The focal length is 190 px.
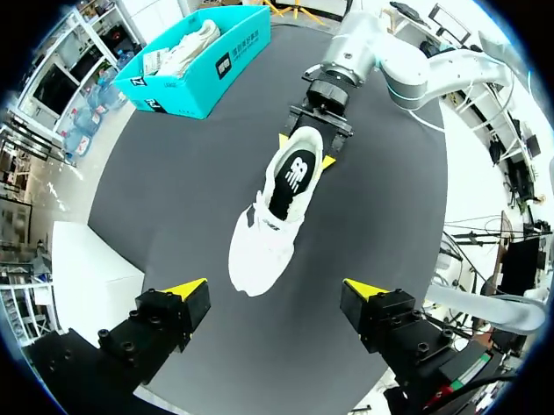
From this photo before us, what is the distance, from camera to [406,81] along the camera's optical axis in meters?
0.230

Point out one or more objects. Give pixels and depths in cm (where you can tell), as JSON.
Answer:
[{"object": "dark insole", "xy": [290, 176], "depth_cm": 32.6}, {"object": "shoe", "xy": [273, 216]}]

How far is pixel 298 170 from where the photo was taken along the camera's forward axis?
32.4 centimetres

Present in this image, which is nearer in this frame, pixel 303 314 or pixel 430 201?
pixel 303 314

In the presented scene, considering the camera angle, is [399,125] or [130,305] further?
[399,125]

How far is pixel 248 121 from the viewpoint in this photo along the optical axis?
389mm

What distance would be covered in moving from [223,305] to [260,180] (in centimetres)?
26.7

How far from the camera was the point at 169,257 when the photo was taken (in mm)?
341

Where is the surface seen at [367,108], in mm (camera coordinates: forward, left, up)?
(403, -241, 267)

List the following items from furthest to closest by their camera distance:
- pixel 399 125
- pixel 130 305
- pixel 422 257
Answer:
pixel 399 125
pixel 422 257
pixel 130 305

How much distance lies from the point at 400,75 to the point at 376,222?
1.035ft

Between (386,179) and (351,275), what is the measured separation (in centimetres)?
23.0

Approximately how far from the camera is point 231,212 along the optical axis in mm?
356

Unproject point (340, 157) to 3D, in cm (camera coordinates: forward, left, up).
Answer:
(37.6, -13.7, 10.9)

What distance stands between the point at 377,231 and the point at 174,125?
544 mm

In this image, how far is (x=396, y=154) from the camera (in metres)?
0.382

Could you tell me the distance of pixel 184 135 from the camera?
15.12 inches

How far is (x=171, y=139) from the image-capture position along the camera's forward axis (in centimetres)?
38.3
